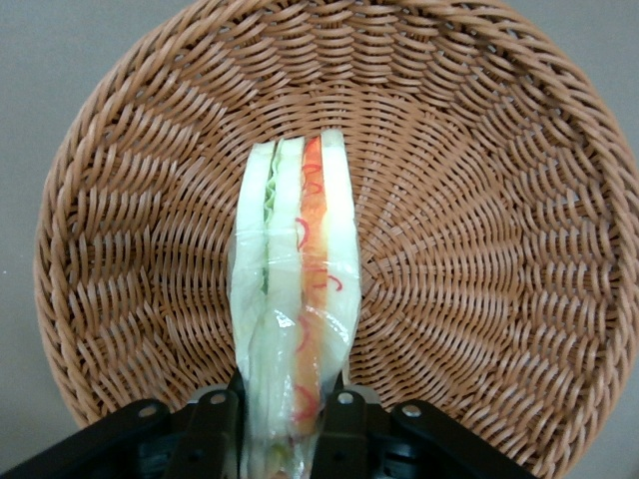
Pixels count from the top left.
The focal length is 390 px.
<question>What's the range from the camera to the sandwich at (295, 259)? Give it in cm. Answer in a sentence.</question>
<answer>The camera is 13.6 cm from the sandwich at (295, 259).</answer>
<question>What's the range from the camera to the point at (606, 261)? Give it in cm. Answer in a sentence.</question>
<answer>The camera is 19.2 cm from the point at (606, 261).</answer>
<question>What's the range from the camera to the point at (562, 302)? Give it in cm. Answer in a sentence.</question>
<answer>The camera is 21.0 cm from the point at (562, 302).</answer>
